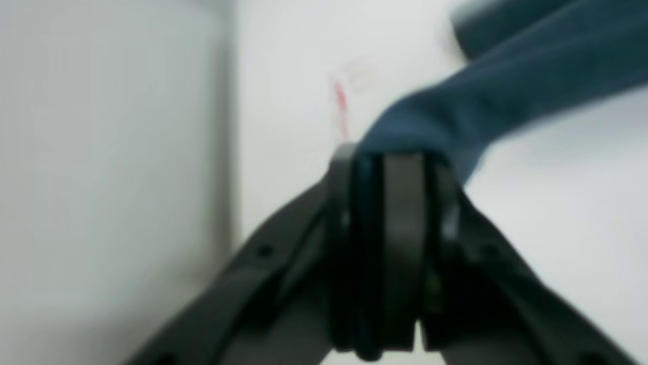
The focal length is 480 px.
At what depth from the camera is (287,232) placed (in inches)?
3.64

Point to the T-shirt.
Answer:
(606,38)

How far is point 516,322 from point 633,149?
264 mm

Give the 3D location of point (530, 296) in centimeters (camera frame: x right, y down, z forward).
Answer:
(3.2, 1.8, 7.1)

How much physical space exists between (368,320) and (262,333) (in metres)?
0.028

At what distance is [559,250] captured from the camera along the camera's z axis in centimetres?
29.0

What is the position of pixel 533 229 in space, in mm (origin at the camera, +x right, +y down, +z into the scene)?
(139, 31, 305)

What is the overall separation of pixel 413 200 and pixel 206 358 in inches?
1.83

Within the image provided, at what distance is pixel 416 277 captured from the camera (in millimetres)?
90

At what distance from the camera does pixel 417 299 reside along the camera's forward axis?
0.092m

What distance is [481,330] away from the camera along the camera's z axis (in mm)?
81

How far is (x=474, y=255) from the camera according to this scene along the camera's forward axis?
0.083 metres

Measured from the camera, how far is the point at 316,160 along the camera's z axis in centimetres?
44.4

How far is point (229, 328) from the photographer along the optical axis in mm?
69
